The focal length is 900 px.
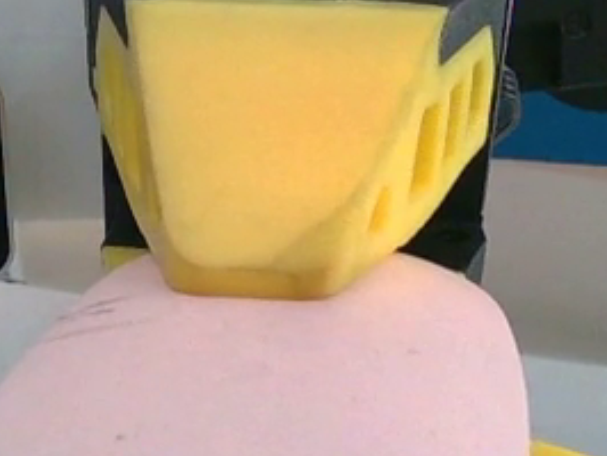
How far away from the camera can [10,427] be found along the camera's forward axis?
0.064 m

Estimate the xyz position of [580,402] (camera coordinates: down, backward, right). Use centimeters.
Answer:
(11.8, -63.7, 18.9)

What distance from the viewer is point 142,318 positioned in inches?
3.10

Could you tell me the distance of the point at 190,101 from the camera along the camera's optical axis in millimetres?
88

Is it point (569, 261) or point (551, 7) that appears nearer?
point (551, 7)

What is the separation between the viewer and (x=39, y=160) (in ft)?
0.565

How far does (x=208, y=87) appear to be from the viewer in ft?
0.291

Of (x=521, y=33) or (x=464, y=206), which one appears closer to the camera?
(x=464, y=206)

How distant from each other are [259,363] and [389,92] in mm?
31

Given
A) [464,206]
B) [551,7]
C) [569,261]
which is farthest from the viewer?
[569,261]

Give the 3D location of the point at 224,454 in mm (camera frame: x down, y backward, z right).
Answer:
(15, -63, -5)

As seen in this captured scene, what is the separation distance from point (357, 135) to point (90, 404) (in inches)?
1.43

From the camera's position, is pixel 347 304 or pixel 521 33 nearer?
pixel 347 304

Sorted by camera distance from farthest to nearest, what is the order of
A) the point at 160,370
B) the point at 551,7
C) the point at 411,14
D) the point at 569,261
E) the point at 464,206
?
1. the point at 569,261
2. the point at 551,7
3. the point at 464,206
4. the point at 411,14
5. the point at 160,370

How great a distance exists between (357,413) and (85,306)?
27 millimetres

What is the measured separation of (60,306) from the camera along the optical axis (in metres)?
0.772

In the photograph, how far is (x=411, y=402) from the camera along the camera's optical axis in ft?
0.229

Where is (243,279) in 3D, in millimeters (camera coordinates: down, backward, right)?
(5, -82, -6)

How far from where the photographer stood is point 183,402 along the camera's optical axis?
0.068 meters

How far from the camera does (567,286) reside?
0.739m

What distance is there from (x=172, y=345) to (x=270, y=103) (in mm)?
27

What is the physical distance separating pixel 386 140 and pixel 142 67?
0.026 meters
